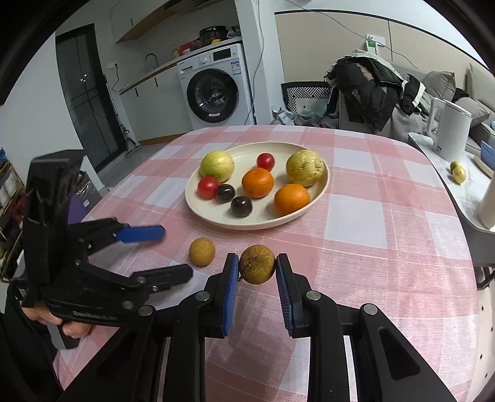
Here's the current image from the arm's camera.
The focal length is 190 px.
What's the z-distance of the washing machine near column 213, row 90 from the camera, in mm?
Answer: 1349 mm
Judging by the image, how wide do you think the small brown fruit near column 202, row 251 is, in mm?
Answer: 27 mm
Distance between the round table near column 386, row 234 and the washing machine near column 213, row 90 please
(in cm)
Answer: 168.4 cm
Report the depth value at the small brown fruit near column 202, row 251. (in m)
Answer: 0.176 m
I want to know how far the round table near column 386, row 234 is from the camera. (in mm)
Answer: 178 mm
